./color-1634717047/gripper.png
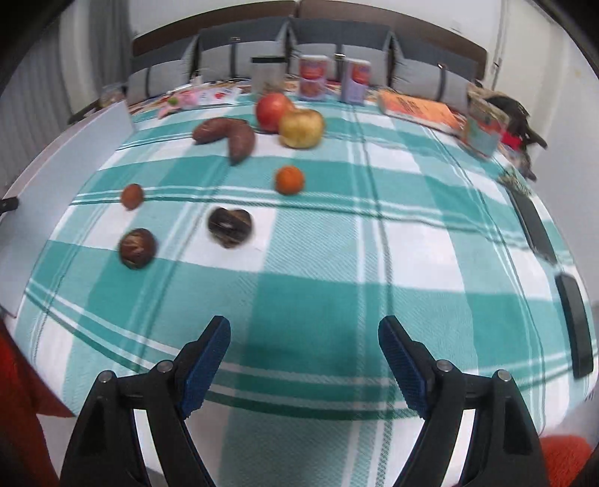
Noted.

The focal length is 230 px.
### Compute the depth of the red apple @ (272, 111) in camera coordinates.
28.8 centimeters

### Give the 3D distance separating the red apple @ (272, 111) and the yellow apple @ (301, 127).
7.0 centimeters

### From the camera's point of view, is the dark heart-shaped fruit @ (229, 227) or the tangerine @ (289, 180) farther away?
the tangerine

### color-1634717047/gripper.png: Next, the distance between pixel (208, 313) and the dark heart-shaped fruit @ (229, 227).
6.8 centimeters

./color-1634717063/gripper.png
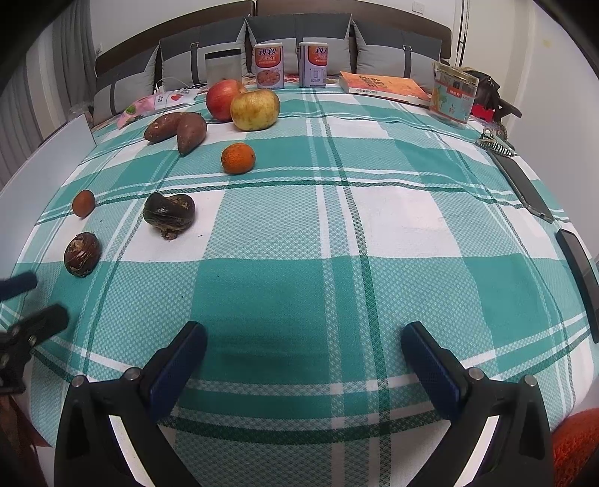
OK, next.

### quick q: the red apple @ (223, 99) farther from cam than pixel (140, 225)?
yes

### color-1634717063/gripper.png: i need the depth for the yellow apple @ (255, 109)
22.8 centimeters

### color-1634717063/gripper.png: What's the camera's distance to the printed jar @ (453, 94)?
28.4 centimeters

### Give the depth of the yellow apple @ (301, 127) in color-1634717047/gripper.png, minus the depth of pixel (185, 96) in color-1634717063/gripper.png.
-14.2 centimeters

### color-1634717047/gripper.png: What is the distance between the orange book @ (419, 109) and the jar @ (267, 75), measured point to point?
37.5 centimeters

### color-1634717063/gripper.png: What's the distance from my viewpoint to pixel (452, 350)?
10.0 centimeters

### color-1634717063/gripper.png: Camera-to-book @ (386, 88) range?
39.0 centimeters

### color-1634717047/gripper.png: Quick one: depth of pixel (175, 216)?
21.2 centimeters

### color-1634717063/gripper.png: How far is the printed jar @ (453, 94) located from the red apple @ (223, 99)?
41.0 centimeters

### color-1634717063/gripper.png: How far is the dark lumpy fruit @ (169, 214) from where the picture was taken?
13.2 centimeters

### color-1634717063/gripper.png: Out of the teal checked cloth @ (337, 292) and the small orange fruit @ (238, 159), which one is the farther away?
the small orange fruit

